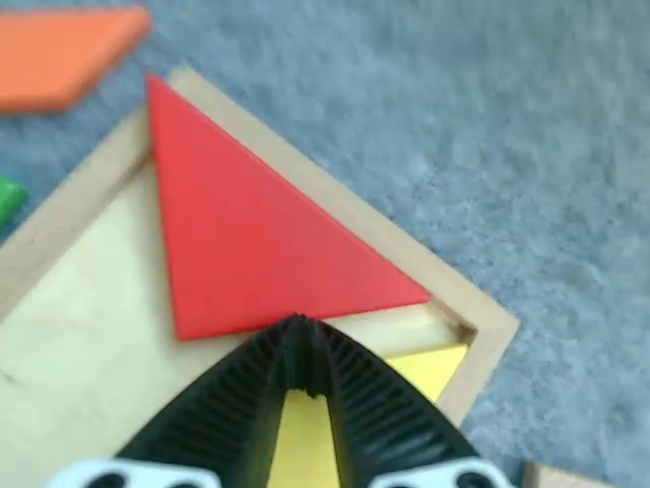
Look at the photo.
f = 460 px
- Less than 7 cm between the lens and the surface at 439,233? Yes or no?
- No
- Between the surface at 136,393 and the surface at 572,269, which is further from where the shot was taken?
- The surface at 572,269
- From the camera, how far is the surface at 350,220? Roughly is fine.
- 13 cm
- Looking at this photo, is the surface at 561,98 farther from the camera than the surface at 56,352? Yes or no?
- Yes
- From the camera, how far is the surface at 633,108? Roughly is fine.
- 15 cm
